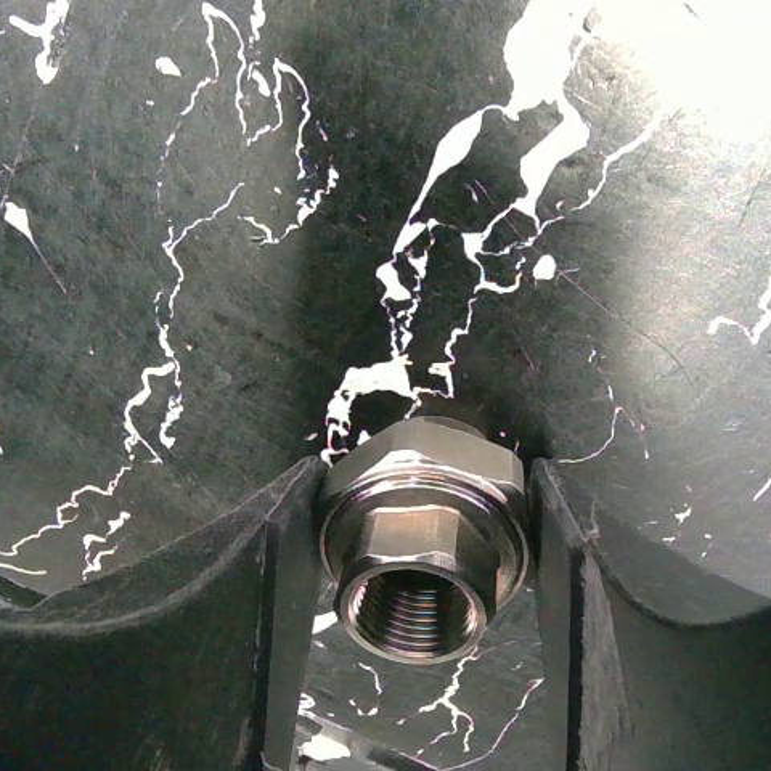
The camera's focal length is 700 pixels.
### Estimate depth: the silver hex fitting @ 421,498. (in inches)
4.8 inches.

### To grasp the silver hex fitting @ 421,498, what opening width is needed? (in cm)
3.7 centimetres.

